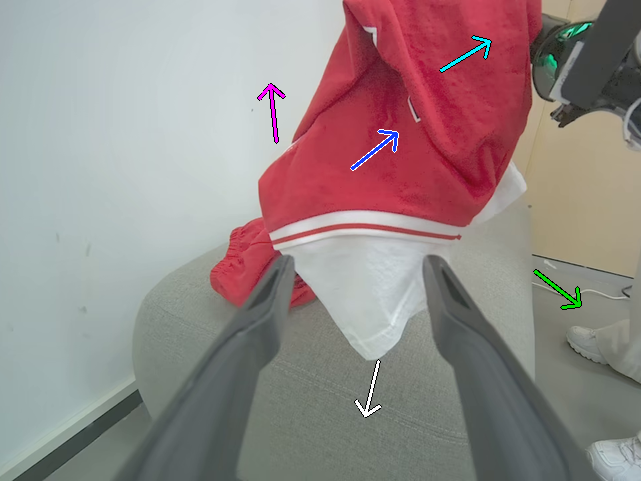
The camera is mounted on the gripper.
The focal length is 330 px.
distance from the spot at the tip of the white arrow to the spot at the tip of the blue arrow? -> I get 28.4 cm.
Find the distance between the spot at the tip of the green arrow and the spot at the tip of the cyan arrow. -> Close to 127.4 cm.
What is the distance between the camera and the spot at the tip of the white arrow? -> The camera is 33.3 cm from the spot at the tip of the white arrow.
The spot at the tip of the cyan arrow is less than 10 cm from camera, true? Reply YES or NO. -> NO.
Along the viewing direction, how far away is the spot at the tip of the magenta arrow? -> 78.6 cm or so.
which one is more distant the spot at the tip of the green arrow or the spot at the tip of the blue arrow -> I think the spot at the tip of the green arrow.
